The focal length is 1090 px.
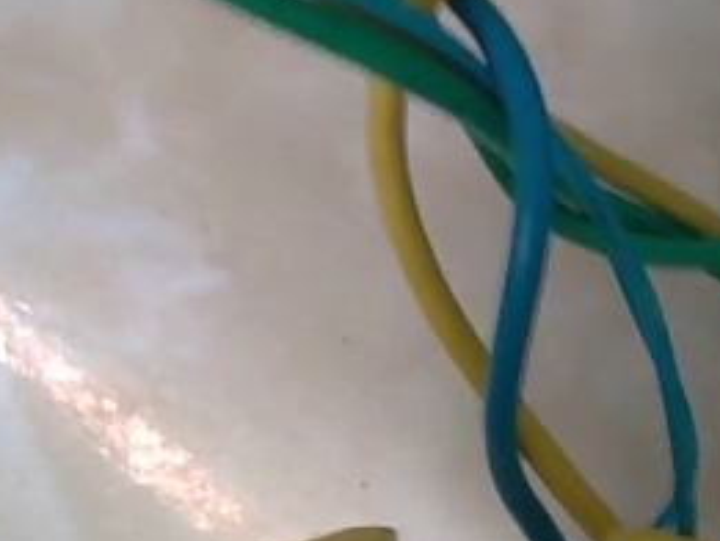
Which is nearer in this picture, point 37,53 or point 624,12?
point 624,12

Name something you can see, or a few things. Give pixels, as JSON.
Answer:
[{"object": "blue strand", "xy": [503, 385]}]

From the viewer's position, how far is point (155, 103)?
0.15 meters

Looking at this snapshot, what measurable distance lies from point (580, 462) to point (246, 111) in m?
0.06

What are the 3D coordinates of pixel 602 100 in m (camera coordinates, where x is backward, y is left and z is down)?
(-0.131, -0.030, -0.021)

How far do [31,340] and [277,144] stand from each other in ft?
0.14

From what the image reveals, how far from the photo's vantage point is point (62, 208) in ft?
0.49

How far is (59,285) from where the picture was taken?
0.15 meters

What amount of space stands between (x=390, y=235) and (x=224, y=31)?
35mm

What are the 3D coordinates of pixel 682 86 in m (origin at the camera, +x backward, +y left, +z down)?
(-0.128, -0.040, -0.022)

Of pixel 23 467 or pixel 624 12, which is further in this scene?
pixel 23 467

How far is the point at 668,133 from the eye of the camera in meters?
0.13

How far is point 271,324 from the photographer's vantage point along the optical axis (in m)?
0.14

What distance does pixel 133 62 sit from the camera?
0.15 metres

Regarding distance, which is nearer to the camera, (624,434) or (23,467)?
(624,434)

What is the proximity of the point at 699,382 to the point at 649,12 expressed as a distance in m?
0.05

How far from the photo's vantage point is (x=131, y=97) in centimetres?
14.7

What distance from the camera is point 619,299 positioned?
132mm
